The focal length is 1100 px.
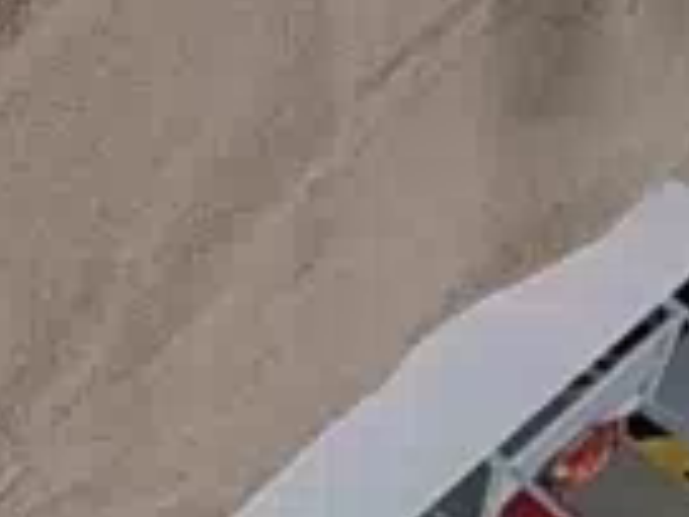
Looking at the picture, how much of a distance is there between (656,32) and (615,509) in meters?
2.14

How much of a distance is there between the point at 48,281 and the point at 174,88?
2.54 inches

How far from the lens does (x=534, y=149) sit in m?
0.47

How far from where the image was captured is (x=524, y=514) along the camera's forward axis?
2.19 meters

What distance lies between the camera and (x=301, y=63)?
330mm

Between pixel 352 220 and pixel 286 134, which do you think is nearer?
pixel 286 134

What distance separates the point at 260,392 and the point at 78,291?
130 millimetres

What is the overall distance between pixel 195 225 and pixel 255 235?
1.23 inches

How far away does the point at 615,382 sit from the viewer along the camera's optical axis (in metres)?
2.24

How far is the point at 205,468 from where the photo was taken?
42.5cm

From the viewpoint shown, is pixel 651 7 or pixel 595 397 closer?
pixel 651 7

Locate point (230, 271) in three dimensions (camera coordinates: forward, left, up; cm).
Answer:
(36.4, 3.8, -0.4)

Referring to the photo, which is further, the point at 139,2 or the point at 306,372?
the point at 306,372

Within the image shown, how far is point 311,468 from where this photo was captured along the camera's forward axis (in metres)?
0.52

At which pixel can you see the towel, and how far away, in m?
(235, 139), 0.327 m

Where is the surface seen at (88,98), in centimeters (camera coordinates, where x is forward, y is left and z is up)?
(27.6, 6.6, 4.1)

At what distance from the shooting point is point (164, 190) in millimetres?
316

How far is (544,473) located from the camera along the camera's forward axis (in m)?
2.22
